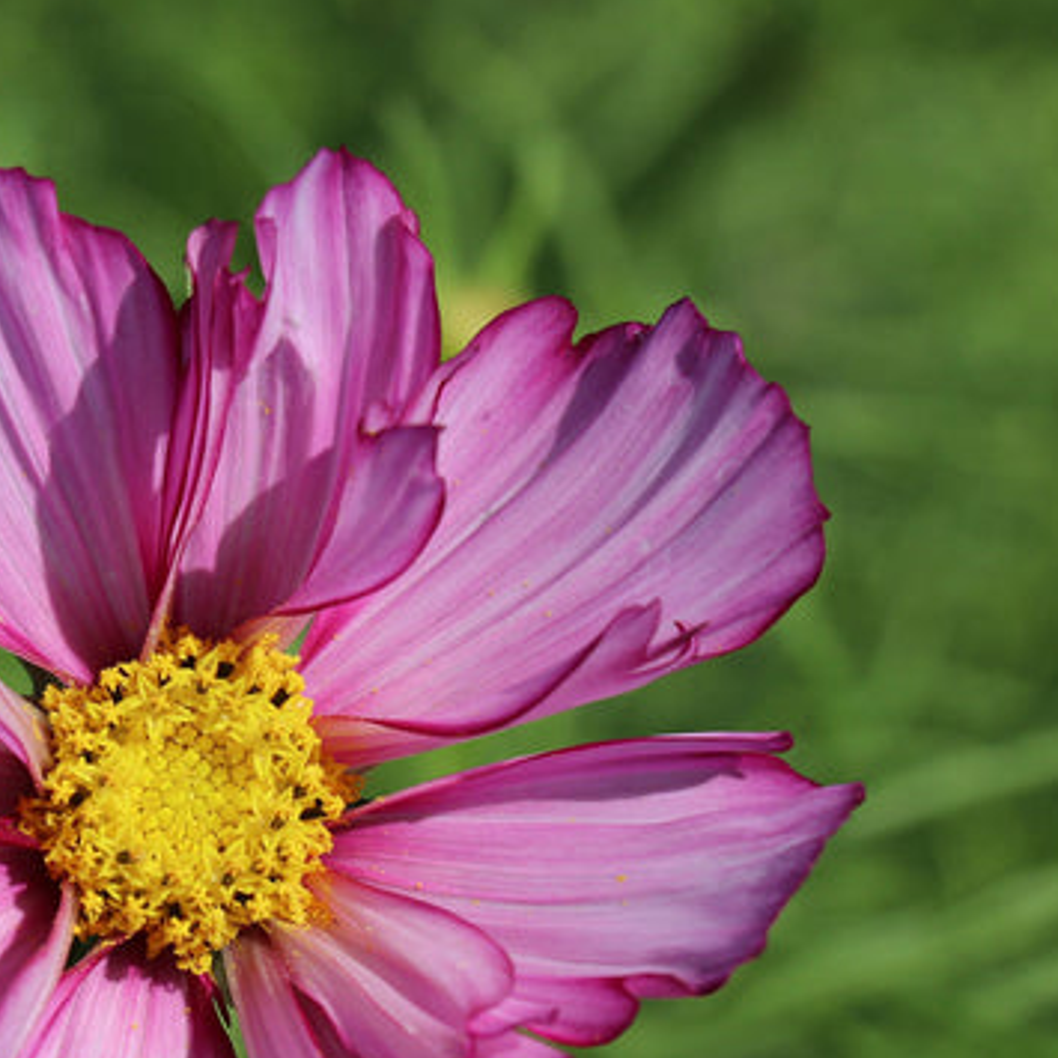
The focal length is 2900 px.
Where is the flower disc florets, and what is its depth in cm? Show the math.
Position in the image: (189, 797)
Endpoints: (129, 937), (257, 639)
Size in pixels = √((257 - 129)² + (937 - 639)²) = 324 px
Physical size ≈ 1.7 cm
Depth = focal length × physical size / size in pixels = 2900 × 1.7 / 324 = 15.2 cm
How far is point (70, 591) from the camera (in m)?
0.156
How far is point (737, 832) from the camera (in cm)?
14.6
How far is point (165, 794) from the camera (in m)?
0.151
